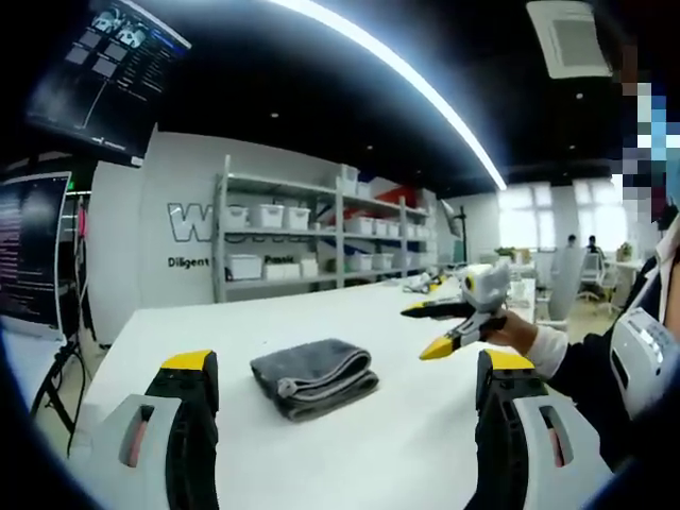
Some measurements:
Input: What's the depth of the folded towel at pixel (315, 375) in this frame in metres? Reply in plain English.
Output: The range from the camera to the folded towel at pixel (315, 375) is 0.33 m.
Input: What's the depth to pixel (315, 274) in metres? Reply in plain English.
Output: The camera sees pixel (315, 274) at a depth of 3.06 m.
Input: the depth at pixel (443, 381) in metres? Reply in plain English.
Output: Pixel (443, 381) lies at roughly 0.35 m from the camera.
Input: For my depth test, please say which of pixel (481, 220) and pixel (356, 249) is the farther object. Reply in plain English.
Output: In terms of distance to the camera, between pixel (481, 220) and pixel (356, 249) the larger belongs to pixel (481, 220).
Input: Looking at this photo, what's the depth of pixel (480, 326) in metres? Reply in plain English.
Output: The distance between the camera and pixel (480, 326) comes out to 0.28 m.
